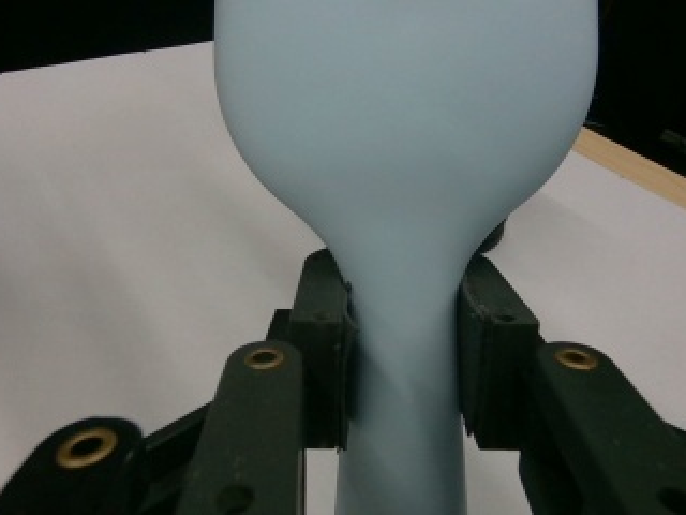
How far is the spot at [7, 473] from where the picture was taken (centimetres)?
The spot at [7, 473] is at a depth of 18.3 cm.

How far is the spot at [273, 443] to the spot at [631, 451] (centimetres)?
The straight-line distance between the spot at [273, 443] and the spot at [631, 451] is 4.1 cm.

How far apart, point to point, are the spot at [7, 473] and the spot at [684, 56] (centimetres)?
The direct distance between the spot at [7, 473] and the spot at [684, 56] works out to 171.2 cm.

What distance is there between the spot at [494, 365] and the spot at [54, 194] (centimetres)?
From the spot at [494, 365] to the spot at [54, 194] it is 31.9 cm.

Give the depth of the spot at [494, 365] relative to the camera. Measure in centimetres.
The camera sees the spot at [494, 365] at a depth of 7.6 cm.

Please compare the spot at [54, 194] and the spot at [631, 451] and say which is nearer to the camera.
Of the spot at [54, 194] and the spot at [631, 451], the one in front from the camera's view is the spot at [631, 451].

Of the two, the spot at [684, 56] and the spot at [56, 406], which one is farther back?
Between the spot at [56, 406] and the spot at [684, 56], the one that lies farther from the camera is the spot at [684, 56].

